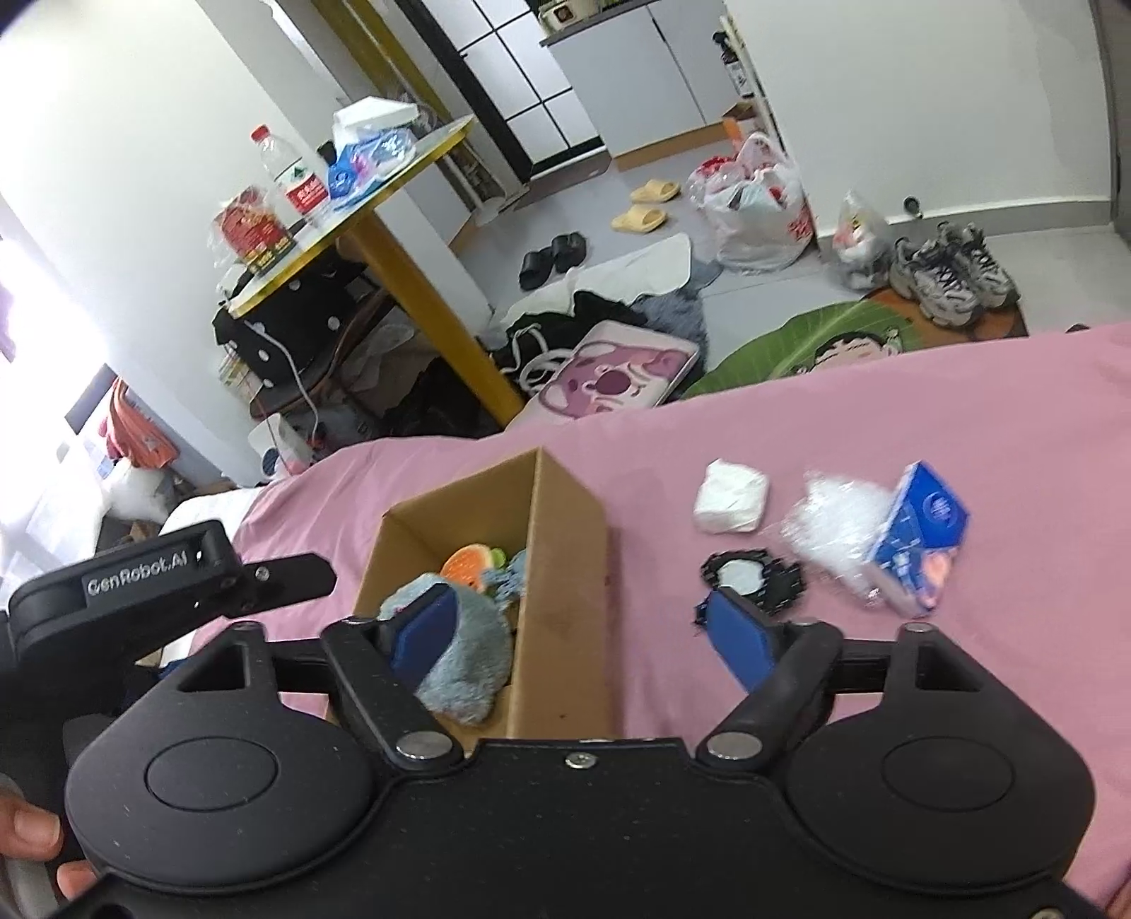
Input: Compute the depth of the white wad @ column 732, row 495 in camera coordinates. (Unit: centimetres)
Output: 32.7cm
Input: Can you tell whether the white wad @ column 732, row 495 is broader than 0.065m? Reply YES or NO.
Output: NO
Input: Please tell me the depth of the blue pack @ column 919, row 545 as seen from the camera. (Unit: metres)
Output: 0.234m
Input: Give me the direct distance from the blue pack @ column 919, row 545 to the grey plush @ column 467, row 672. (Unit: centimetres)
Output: 27.5cm
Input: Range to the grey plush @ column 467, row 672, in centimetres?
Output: 30.8cm
